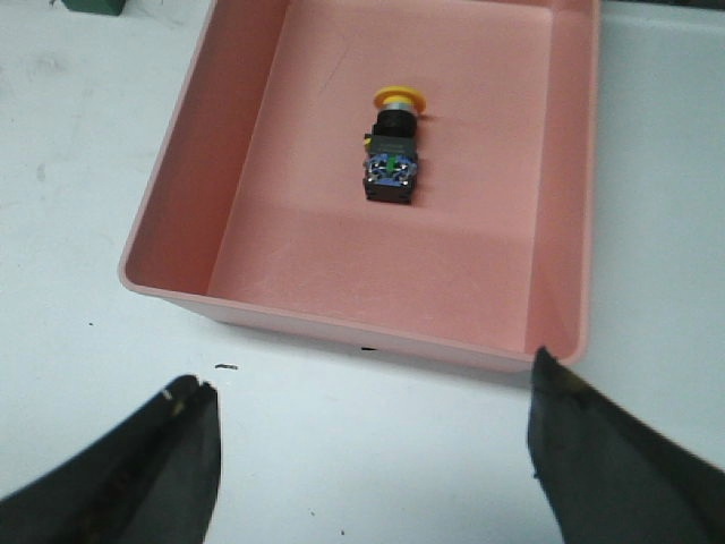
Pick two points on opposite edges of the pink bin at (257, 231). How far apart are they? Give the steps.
Real size ~ 23.4 cm
Opposite edges: (154, 170), (591, 186)
Apparent size = sqrt((591 - 154)**2 + (186 - 170)**2) = 437 px
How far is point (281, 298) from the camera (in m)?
0.38
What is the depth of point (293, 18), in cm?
46.1
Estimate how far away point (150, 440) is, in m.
0.09
